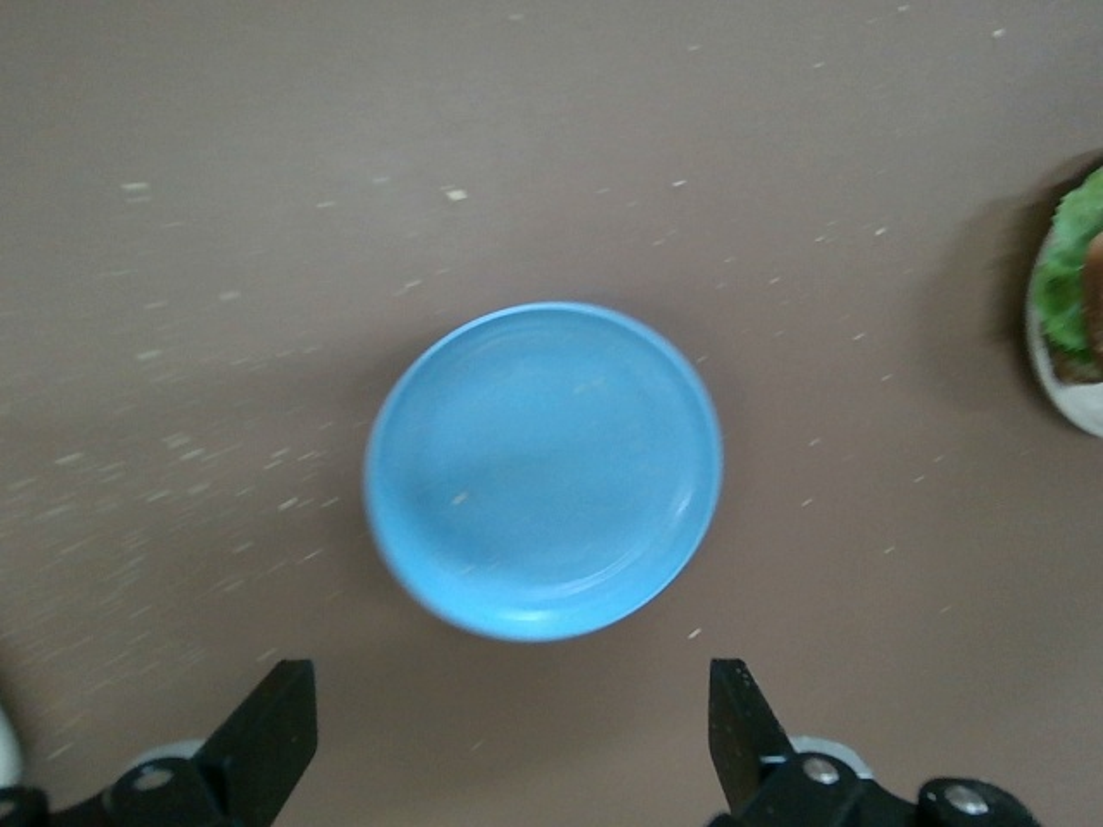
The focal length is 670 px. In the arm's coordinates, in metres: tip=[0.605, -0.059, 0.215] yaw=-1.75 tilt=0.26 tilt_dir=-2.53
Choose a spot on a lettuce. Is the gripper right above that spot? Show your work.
Lettuce: pixel (1078, 223)
Where the gripper would land: (463, 428)
Offset right in the image ≈ 0.348 m
Offset up in the image ≈ 0.106 m
Image right, in the arm's axes = (cos(yaw), sin(yaw)) = (cos(-1.75), sin(-1.75)) = (-0.178, -0.984)
Image up, in the arm's axes = (-sin(yaw), cos(yaw)) = (0.984, -0.178)
Move = offset right · image right + offset up · image up = 0.348 · (-0.178, -0.984) + 0.106 · (0.984, -0.178) = (0.042, -0.361) m
New position = tip + move = (0.605, -0.059) + (0.042, -0.361) = (0.647, -0.420) m
Length of the move = √(0.042² + (-0.361)²) = 0.363 m
Lined up (within 0.02 m)? 0.363 ≥ 0.02, so no
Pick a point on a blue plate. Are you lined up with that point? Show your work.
Blue plate: pixel (542, 469)
Where the gripper would land: (463, 428)
Offset right in the image ≈ 0.044 m
Offset up in the image ≈ -0.028 m
Image right, in the arm's axes = (cos(yaw), sin(yaw)) = (cos(-1.75), sin(-1.75)) = (-0.178, -0.984)
Image up, in the arm's axes = (-sin(yaw), cos(yaw)) = (0.984, -0.178)
Move = offset right · image right + offset up · image up = 0.044 · (-0.178, -0.984) + (-0.028) · (0.984, -0.178) = (-0.035, -0.038) m
New position = tip + move = (0.605, -0.059) + (-0.035, -0.038) = (0.570, -0.097) m
Length of the move = √((-0.035)² + (-0.038)²) = 0.052 m
Lined up (within 0.02 m)? 0.052 ≥ 0.02, so no
